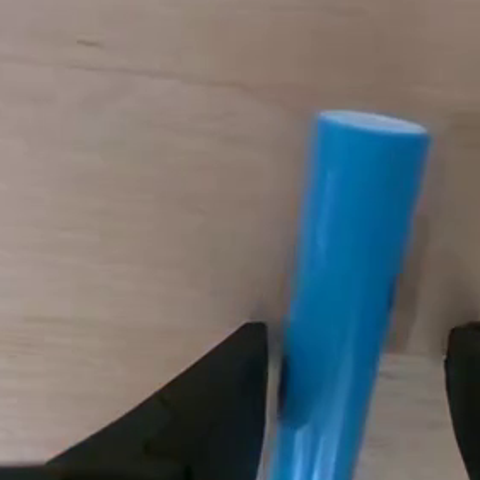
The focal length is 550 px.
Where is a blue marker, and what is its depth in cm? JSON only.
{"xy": [369, 147], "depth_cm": 8.0}
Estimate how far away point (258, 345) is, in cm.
8.8
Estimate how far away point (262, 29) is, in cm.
8.5
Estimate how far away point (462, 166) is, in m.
0.091
